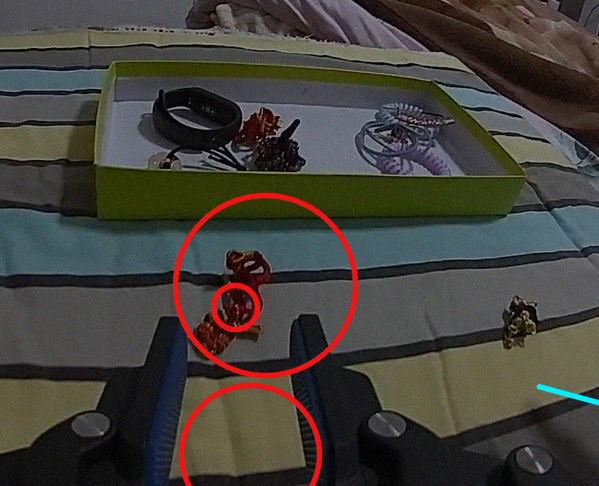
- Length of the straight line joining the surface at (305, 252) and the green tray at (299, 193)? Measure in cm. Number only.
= 3.3
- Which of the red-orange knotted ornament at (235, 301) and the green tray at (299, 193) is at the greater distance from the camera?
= green tray
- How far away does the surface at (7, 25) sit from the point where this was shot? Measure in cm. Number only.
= 104.0
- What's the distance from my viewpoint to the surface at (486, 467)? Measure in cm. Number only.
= 7.7
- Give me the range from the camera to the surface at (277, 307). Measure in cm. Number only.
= 23.4
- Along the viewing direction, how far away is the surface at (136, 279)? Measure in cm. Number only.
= 22.6
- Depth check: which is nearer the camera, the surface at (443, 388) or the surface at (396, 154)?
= surface at (443, 388)
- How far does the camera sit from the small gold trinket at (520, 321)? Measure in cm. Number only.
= 24.6
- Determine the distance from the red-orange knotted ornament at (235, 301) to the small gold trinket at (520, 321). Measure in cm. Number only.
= 15.1
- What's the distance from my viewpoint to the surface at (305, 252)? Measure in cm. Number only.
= 26.7
